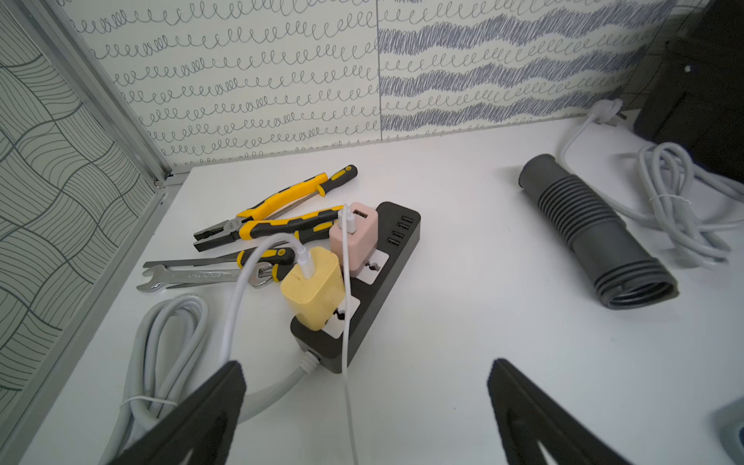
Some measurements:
Q: Along the direction of approach, how far does the wrench at (193,278) lie ahead of the tips, in inches? Just the number.
A: 5.9
Q: Along the direction of approach, how far does the black power strip at (359,286) lie ahead of the tips, in inches? Just the number.
A: 4.1
Q: Which way is the wrench at (193,278) from the fingertips, left or right, and how far, in inches?
A: left by 6.8
